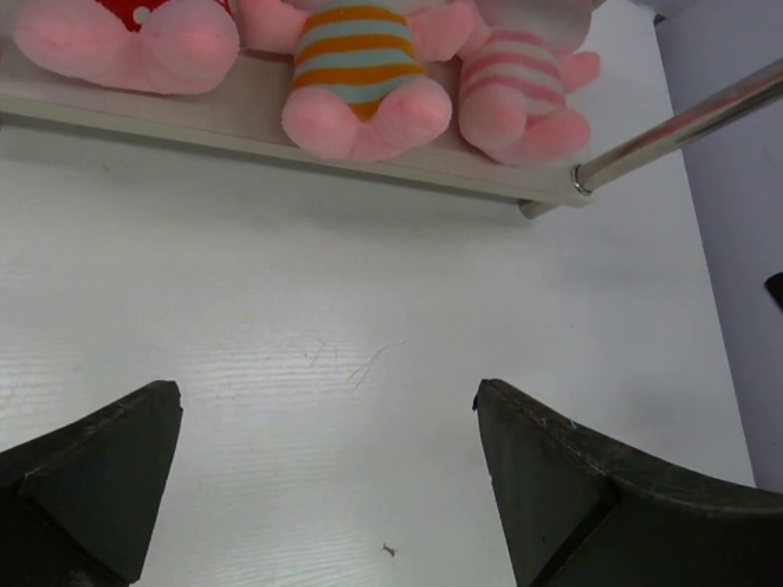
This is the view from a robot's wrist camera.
Follow the gripper's pointing line: does it get within 5 centimetres of the red dotted shirt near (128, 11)? Write 1 for yes and 0 for no.
Answer: 0
Forward distance along the gripper's pointing direction, fingertips to the red dotted shirt? Round it. Tell me briefly.
Answer: Approximately 19 centimetres.
How much more must the gripper move forward for its fingers to be level with the pink-striped pink toy near (522, 67)? Round it. Tell me briefly.
Answer: About 29 centimetres, forward only.
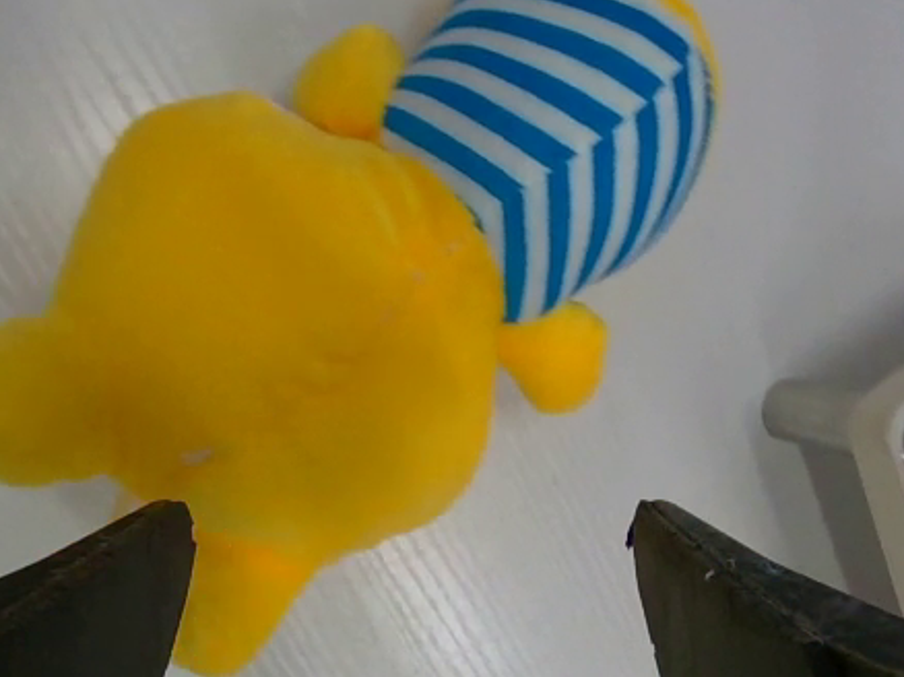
Forward distance along the gripper's pointing direction, fingertips to the blue striped shirt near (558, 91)? Round it. Tell me briefly.
Answer: Approximately 9 centimetres.
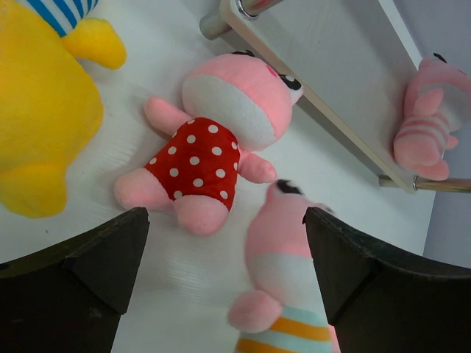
Forward distance along the gripper's pointing direction, fingertips to the pink-striped pink toy near (437, 101)? Round it. Tell me briefly.
Answer: Approximately 27 centimetres.
